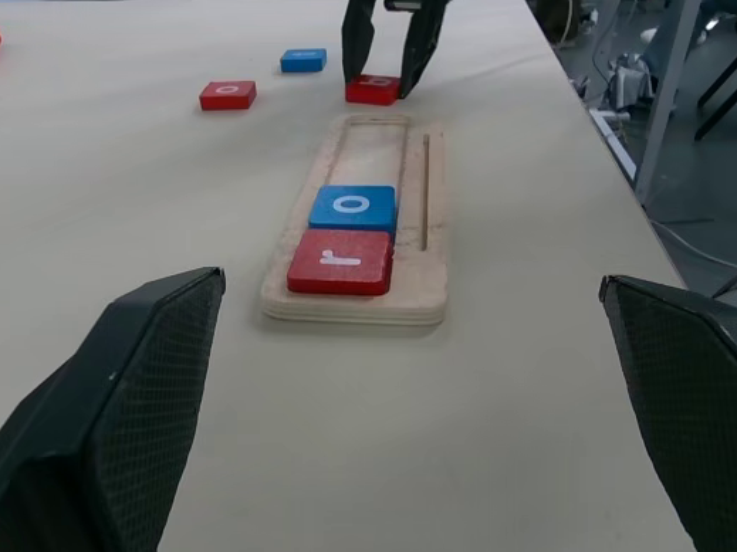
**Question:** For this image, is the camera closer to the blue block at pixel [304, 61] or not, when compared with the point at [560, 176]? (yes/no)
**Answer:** No.

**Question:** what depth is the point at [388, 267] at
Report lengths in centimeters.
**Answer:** Depth: 18.8 cm.

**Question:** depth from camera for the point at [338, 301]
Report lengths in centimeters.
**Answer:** Somewhere near 18.0 cm.

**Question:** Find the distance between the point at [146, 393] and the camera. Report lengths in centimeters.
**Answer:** Looks like 6.8 cm.

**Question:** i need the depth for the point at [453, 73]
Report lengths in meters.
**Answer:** Depth: 0.390 m.

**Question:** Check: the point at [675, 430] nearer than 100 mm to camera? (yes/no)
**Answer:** Yes.

